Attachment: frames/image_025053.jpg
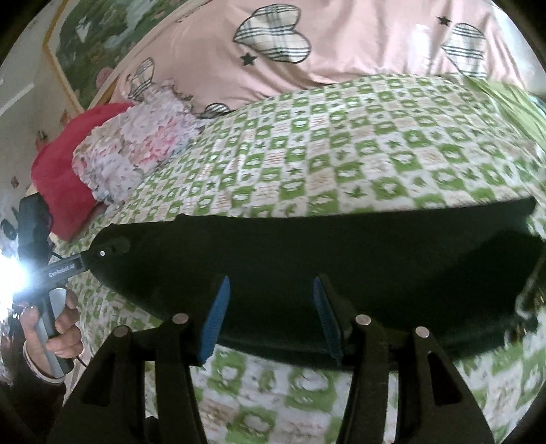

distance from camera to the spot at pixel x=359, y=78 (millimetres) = 413
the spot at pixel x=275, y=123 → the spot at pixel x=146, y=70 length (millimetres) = 535
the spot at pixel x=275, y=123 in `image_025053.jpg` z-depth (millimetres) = 430
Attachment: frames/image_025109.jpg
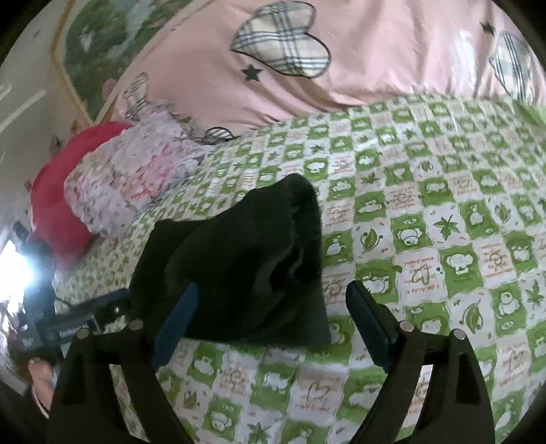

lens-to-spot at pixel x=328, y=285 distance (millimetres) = 184
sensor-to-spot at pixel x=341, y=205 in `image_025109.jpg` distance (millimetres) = 249
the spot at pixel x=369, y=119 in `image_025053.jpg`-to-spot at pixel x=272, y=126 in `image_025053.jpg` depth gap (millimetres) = 104
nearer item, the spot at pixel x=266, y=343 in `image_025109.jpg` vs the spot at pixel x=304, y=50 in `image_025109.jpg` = spot at pixel x=266, y=343 in `image_025109.jpg`
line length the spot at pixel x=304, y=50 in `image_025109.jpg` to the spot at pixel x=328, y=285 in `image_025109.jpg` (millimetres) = 401
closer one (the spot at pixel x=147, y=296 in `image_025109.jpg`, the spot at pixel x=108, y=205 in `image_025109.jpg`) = spot at pixel x=147, y=296 in `image_025109.jpg`
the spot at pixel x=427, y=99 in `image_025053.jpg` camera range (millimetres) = 289
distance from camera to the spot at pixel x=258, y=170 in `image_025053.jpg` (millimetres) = 358
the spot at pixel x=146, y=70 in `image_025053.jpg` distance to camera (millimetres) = 480
